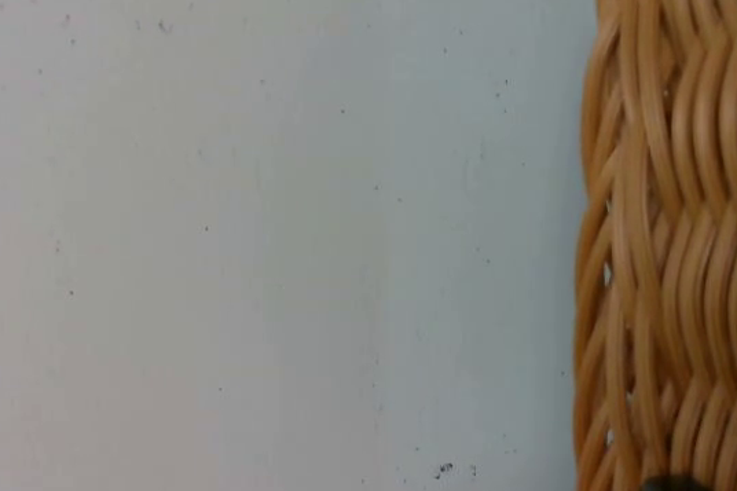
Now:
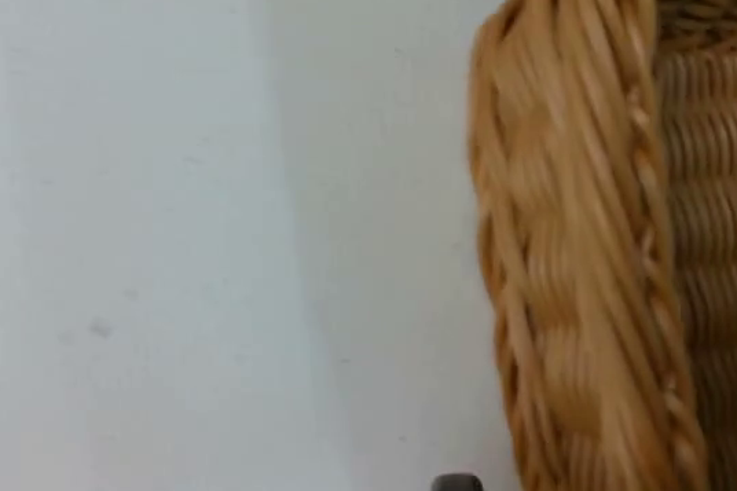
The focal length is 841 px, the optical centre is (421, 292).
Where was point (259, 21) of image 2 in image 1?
out of view
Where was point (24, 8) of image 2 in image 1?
out of view
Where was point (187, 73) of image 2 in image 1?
out of view
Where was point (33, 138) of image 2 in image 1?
out of view
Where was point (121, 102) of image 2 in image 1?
out of view
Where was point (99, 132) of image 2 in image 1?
out of view
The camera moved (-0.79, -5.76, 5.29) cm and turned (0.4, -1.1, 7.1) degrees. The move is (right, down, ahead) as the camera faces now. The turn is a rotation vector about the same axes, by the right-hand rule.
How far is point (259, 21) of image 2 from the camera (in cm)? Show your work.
In image 1: out of view, so can't triangulate
Depth by eye ≈ 18.4 cm
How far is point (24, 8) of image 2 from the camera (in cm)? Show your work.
In image 1: out of view, so can't triangulate
Depth by eye ≈ 15.6 cm
